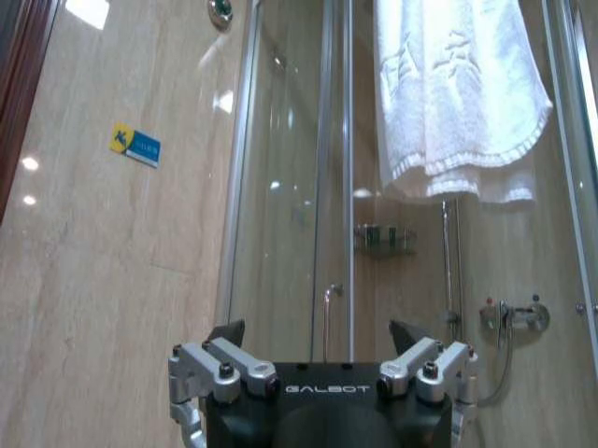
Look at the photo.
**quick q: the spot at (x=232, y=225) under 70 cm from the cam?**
nope

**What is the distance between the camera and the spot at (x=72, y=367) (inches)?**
about 26.9 in

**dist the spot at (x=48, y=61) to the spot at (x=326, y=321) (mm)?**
about 810 mm

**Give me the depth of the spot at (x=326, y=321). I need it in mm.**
about 660 mm

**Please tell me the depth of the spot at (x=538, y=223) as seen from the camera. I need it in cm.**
about 110.7 cm

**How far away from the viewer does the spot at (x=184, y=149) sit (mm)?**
about 936 mm

